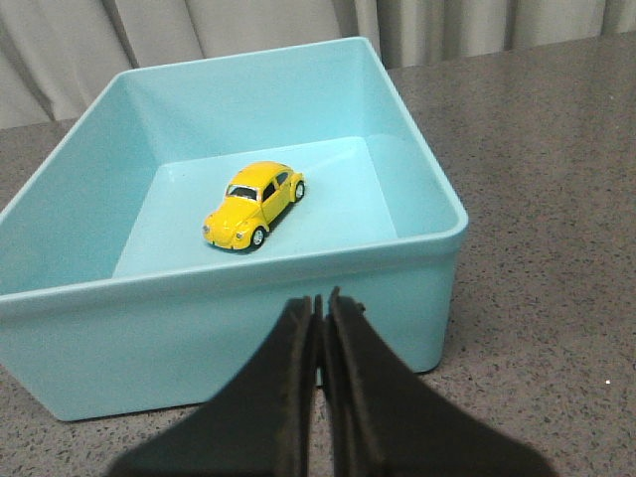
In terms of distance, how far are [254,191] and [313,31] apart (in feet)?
1.149

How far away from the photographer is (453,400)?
10.05 inches

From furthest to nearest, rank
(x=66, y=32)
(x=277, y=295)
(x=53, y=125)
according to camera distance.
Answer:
1. (x=53, y=125)
2. (x=66, y=32)
3. (x=277, y=295)

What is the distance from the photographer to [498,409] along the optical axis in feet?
0.815

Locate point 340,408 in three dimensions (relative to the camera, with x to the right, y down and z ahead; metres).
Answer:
(0.004, 0.037, 0.094)

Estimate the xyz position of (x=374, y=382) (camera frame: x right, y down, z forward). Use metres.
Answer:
(0.009, 0.027, 0.079)

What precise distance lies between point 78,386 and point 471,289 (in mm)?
236

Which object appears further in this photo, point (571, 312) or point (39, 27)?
point (39, 27)

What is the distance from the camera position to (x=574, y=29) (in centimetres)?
67.7

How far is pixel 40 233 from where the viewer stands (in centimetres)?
29.5

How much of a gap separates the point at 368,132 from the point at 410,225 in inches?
7.08

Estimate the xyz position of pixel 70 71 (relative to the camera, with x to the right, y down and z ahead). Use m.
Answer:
(-0.325, -0.190, 0.642)

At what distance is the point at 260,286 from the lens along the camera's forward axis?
8.50 inches

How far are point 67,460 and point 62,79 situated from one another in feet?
1.787

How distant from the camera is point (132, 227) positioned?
1.396 feet

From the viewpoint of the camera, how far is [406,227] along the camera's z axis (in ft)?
1.081

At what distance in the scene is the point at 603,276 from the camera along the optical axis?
313 mm

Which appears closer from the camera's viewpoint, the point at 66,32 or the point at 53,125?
the point at 66,32

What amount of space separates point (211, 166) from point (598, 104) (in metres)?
0.406

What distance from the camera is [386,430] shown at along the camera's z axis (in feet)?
0.212

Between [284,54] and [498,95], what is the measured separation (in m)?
0.260

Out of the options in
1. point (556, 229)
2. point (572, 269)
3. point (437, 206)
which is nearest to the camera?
point (437, 206)

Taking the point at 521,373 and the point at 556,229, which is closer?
the point at 521,373
